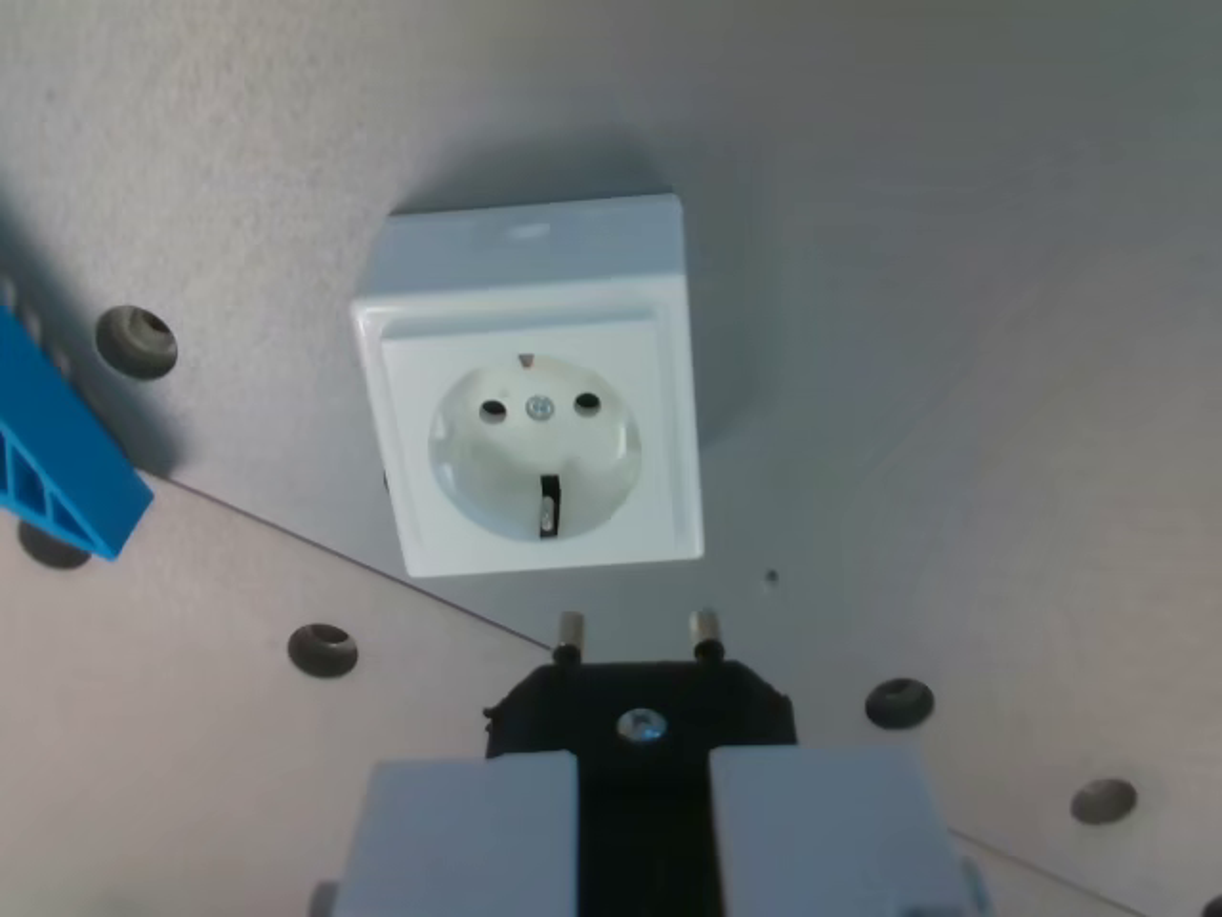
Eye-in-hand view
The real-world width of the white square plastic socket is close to 2.3 inches.
